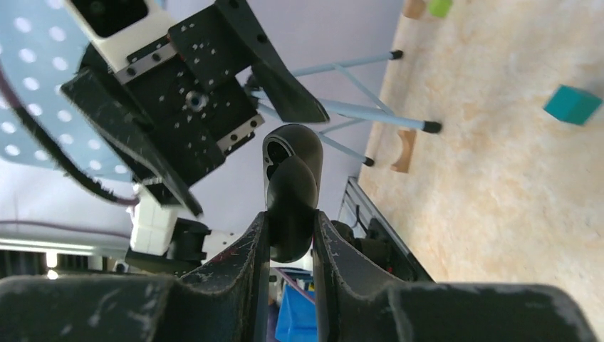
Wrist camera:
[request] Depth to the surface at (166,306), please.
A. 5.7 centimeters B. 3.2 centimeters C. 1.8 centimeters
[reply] B
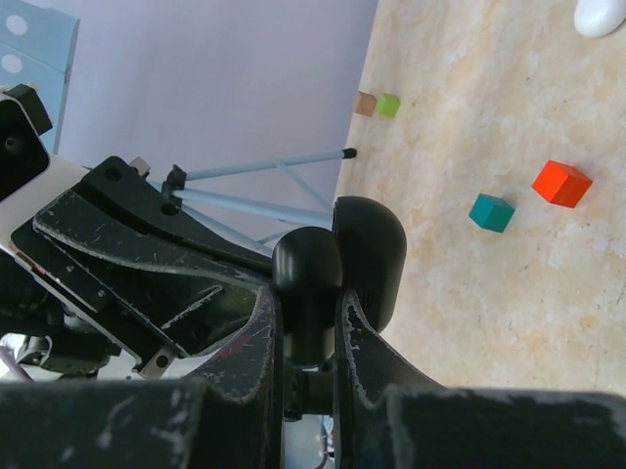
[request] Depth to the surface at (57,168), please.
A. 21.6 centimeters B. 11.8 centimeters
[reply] A
